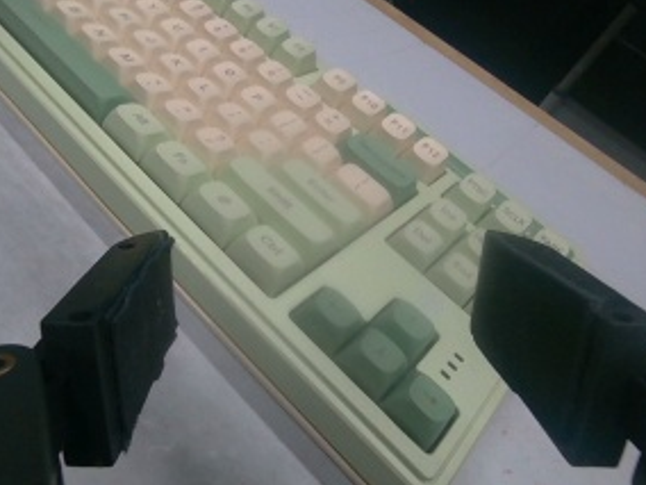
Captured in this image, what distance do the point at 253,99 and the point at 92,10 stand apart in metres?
0.087

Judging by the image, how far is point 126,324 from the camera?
7.2 cm

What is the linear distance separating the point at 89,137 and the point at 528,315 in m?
0.157

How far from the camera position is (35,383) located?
6.0 cm

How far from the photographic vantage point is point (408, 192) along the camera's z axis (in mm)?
212

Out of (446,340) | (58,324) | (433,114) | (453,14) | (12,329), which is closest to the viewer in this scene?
(58,324)

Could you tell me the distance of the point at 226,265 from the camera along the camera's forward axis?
0.523 feet

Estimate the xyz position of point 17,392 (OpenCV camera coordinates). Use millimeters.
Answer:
(-38, 19, 58)

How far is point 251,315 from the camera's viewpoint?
154 millimetres

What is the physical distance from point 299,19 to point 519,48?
4.702 ft

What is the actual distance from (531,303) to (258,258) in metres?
0.091

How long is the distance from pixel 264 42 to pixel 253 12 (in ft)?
0.065

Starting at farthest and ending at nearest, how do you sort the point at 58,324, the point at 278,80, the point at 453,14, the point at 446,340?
the point at 453,14, the point at 278,80, the point at 446,340, the point at 58,324

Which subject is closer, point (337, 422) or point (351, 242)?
point (337, 422)

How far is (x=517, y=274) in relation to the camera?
0.092 m

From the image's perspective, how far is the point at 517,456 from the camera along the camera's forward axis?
18.4 cm

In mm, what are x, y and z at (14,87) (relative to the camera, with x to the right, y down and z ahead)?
(-122, -61, 186)

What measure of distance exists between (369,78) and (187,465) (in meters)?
0.290

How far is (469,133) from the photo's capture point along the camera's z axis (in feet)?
1.165

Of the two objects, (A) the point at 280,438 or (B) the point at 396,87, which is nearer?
(A) the point at 280,438

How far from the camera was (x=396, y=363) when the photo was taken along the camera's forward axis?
0.150m

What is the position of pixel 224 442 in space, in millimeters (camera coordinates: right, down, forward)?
(-29, 59, 142)

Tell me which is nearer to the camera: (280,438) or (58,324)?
(58,324)
